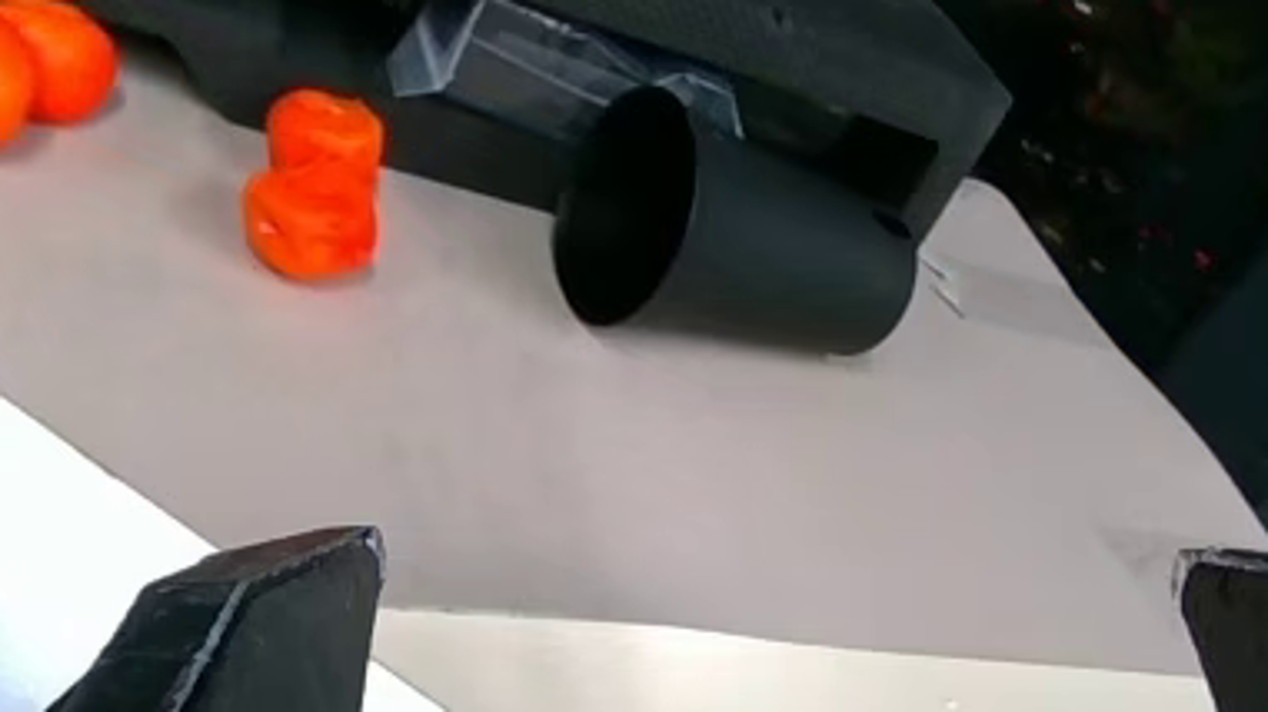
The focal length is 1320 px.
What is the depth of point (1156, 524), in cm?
52.1
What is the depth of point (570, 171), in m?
0.435
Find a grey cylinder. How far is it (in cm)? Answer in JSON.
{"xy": [700, 231], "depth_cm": 37.7}
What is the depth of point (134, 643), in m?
0.072
